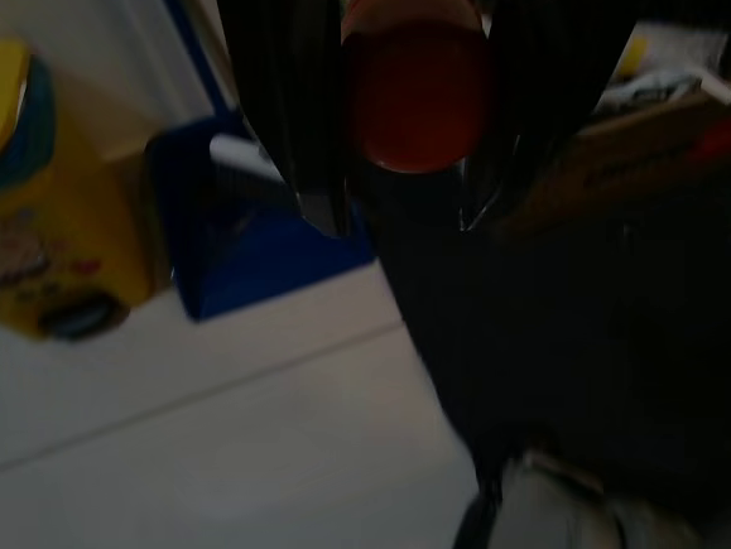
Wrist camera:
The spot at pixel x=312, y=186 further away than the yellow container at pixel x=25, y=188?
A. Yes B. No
B
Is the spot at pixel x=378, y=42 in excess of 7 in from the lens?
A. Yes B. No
B
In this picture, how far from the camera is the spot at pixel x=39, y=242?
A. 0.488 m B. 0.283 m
A
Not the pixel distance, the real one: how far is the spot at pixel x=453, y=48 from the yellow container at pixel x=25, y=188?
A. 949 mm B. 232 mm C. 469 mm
C
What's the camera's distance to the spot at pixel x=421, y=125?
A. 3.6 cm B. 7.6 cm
B
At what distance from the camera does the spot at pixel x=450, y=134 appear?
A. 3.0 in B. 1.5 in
A
